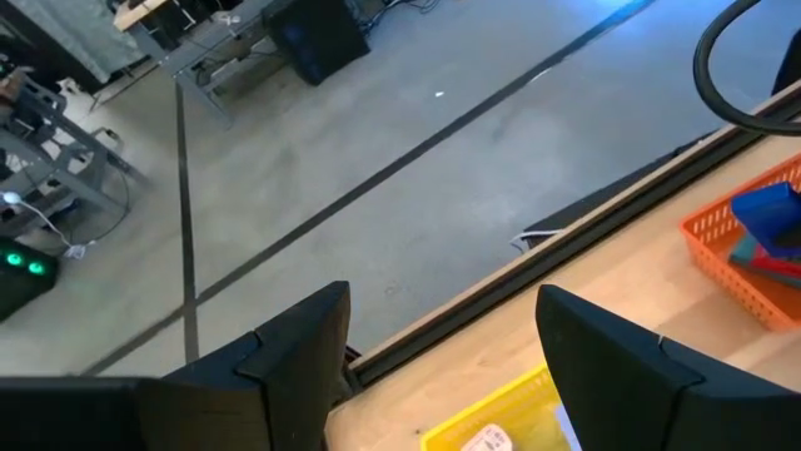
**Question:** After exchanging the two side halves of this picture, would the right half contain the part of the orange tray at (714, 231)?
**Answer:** no

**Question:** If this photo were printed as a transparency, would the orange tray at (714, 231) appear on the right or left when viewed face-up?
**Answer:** right

